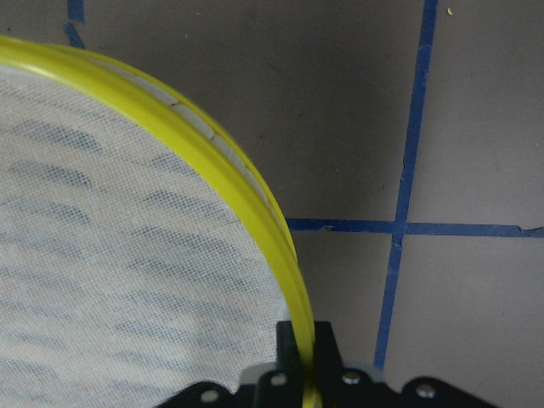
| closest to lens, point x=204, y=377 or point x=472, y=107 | Point x=204, y=377 |
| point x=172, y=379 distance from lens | 16.8 centimetres |
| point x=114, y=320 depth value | 16.1 centimetres |
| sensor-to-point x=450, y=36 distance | 27.8 centimetres |
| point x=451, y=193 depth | 31.0 centimetres |
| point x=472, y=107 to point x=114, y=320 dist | 27.7 centimetres |
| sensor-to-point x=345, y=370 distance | 11.8 centimetres |
